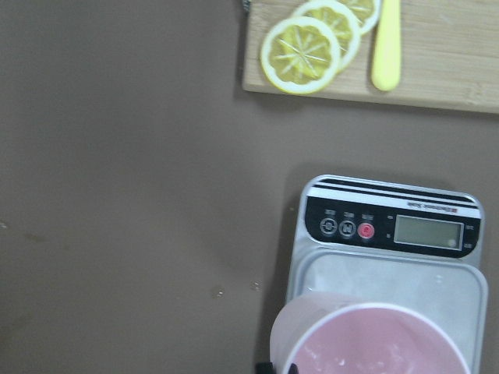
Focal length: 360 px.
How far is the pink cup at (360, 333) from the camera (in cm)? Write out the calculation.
Actual span: about 9.5 cm
Opposite edges: (271, 333), (444, 333)
Span in pixels = 444 - 271 = 173 px
Depth = focal length * actual span / span in pixels = 360 * 9.5 / 173 = 19.8 cm
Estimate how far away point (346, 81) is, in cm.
27.7
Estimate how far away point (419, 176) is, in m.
0.299
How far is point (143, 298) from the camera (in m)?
0.274
